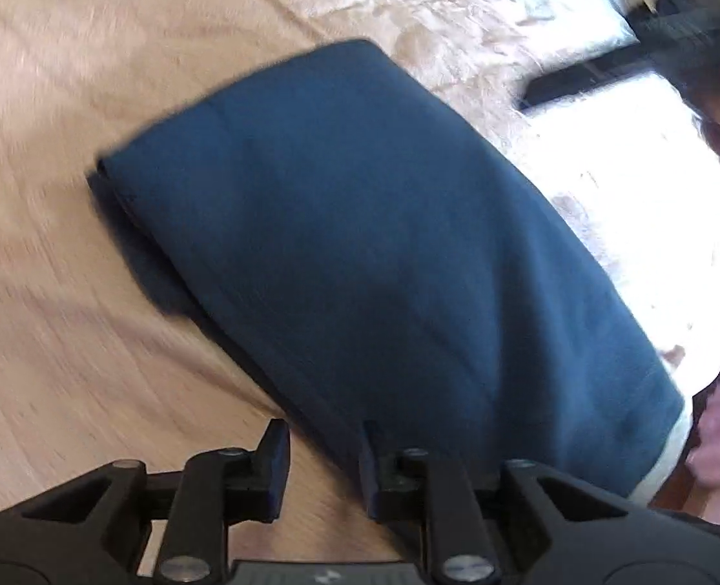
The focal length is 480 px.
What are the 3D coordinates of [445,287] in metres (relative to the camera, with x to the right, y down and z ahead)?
(0.039, -0.003, 0.216)

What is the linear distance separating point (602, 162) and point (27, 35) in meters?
0.52

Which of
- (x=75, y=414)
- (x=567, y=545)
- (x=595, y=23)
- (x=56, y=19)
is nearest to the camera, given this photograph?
(x=567, y=545)

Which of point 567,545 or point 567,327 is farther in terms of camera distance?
point 567,327

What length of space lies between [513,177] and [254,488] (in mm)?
218

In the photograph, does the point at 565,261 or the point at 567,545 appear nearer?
the point at 567,545

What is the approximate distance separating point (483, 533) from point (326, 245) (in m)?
0.16

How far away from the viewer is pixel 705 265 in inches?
16.42

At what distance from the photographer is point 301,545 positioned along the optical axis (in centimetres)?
19.2

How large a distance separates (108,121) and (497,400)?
27.0 cm

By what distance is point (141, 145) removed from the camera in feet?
0.71

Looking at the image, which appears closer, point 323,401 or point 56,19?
point 323,401

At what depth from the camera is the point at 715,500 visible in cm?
87.0

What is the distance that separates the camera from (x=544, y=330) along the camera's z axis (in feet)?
0.70

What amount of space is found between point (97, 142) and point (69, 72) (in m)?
0.08

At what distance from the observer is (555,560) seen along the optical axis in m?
0.06

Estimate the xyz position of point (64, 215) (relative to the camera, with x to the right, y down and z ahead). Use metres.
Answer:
(-0.157, -0.044, 0.221)

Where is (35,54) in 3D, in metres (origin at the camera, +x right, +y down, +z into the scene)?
(-0.235, -0.181, 0.263)

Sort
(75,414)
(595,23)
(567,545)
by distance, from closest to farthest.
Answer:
(567,545), (75,414), (595,23)

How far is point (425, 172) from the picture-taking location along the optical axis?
9.50 inches

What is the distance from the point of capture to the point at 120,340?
20.5 centimetres

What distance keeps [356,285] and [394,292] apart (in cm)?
1.7

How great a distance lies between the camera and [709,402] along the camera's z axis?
3.863 feet
